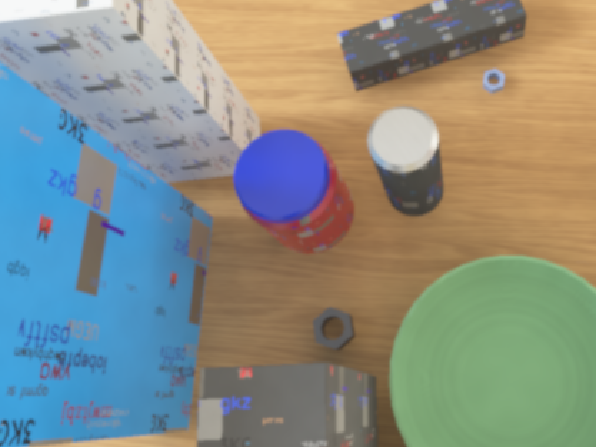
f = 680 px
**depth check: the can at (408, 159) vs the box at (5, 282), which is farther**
can

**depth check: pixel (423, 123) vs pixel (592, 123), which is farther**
pixel (592, 123)

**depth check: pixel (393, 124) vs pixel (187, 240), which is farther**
pixel (187, 240)

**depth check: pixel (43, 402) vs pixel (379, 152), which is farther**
pixel (379, 152)

